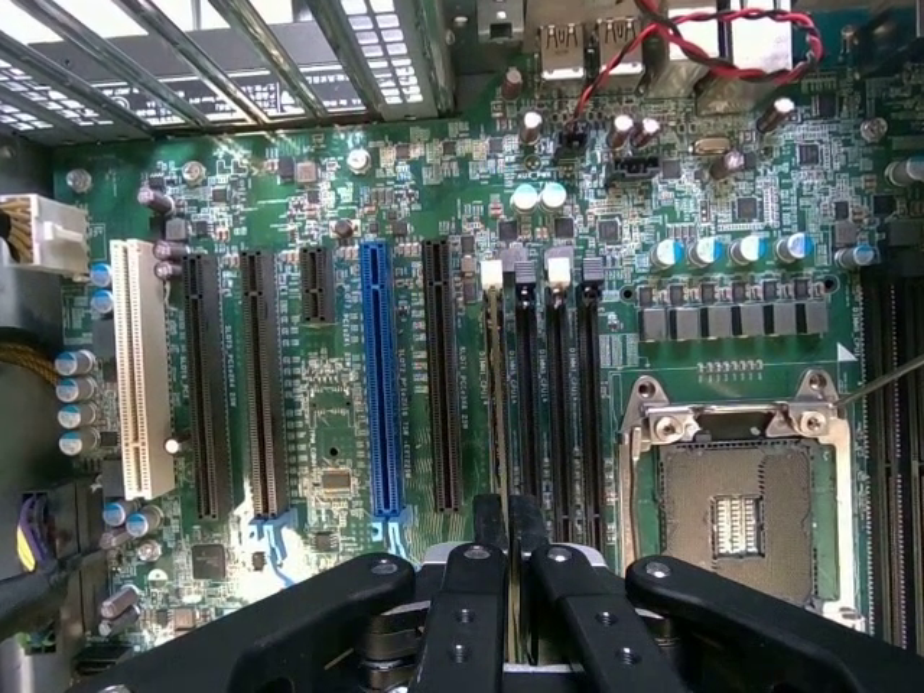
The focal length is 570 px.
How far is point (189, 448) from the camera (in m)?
0.197
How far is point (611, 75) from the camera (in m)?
0.176
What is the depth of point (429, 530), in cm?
19.8
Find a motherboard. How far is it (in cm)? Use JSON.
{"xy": [409, 318], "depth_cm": 19.7}
